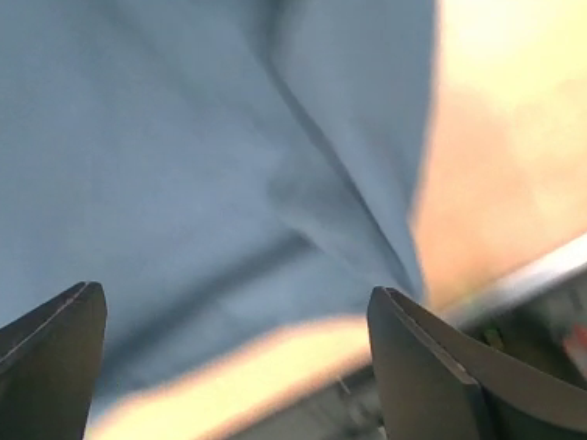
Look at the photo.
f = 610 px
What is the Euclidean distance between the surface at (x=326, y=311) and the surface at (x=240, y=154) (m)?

That's roughly 0.109 metres.

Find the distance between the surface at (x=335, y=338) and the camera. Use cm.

36.7 centimetres from the camera.

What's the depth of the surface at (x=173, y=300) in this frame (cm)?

The surface at (x=173, y=300) sits about 34.3 centimetres away.

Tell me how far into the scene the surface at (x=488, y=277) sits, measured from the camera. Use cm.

It's about 35.9 centimetres away.

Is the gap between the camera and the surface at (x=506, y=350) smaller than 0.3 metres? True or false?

false

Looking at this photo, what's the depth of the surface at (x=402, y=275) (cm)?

34.9 centimetres from the camera.

